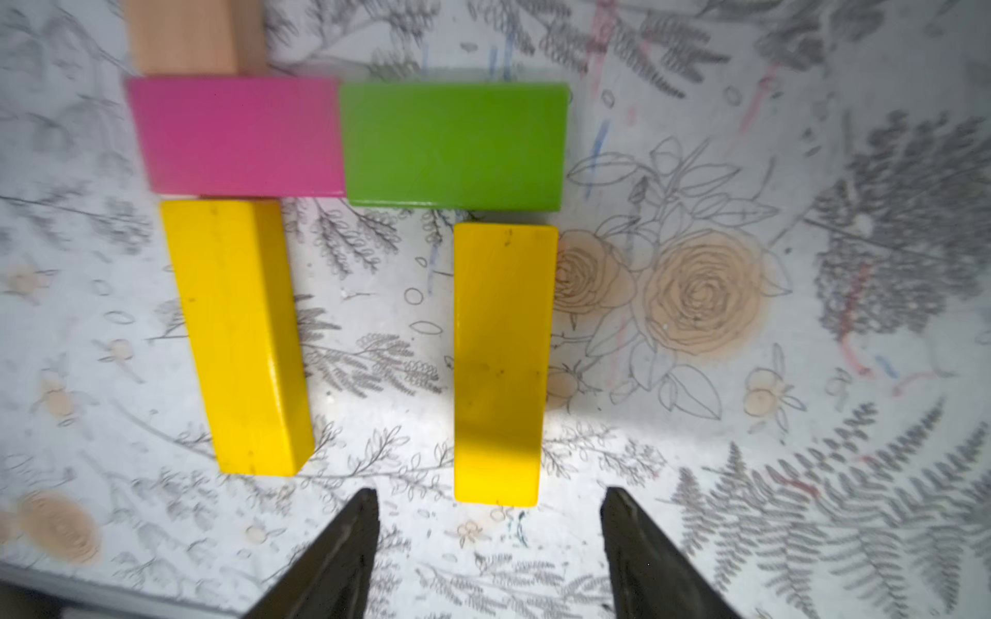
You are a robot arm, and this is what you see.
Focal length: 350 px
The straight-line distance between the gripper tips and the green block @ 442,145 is 93mm.
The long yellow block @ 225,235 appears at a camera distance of 105mm.
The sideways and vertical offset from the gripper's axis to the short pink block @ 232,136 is 73mm to the left and 85mm up.
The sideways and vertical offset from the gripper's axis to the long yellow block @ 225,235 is 81mm to the left and 60mm up.
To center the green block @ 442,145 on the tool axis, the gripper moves 14mm to the left and 83mm up.
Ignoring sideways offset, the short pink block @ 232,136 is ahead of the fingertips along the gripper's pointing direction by 43mm.
